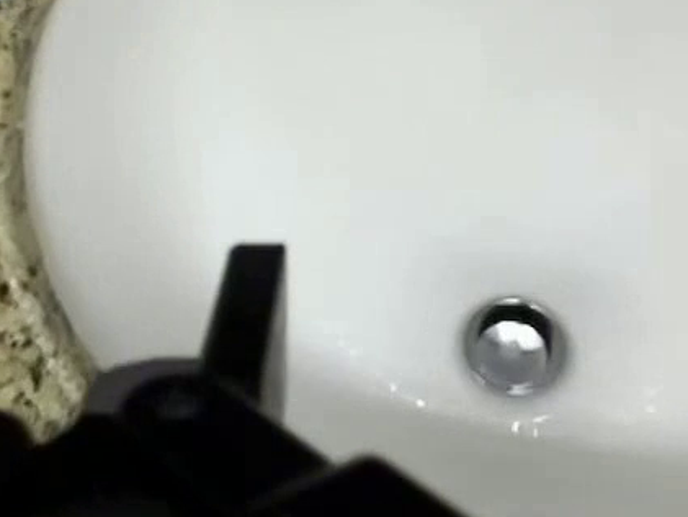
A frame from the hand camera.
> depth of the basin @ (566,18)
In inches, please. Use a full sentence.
The image puts the basin @ (566,18) at a depth of 17.0 inches.
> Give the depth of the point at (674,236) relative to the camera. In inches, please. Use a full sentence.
The camera sees the point at (674,236) at a depth of 18.1 inches.
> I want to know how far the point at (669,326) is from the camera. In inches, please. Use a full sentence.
Seen from the camera, the point at (669,326) lies at a depth of 18.7 inches.
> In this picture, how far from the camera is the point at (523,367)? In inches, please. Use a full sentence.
The point at (523,367) has a depth from the camera of 20.1 inches.
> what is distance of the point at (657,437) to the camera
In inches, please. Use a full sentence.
The distance between the lens and the point at (657,437) is 19.3 inches.
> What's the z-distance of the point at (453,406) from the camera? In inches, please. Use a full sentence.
The distance between the lens and the point at (453,406) is 21.1 inches.
